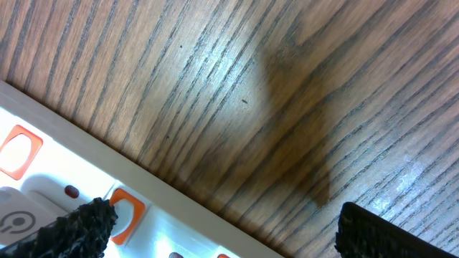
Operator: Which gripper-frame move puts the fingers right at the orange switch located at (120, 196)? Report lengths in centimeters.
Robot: Left by 4.7 centimeters, up by 0.1 centimeters, forward by 0.9 centimeters
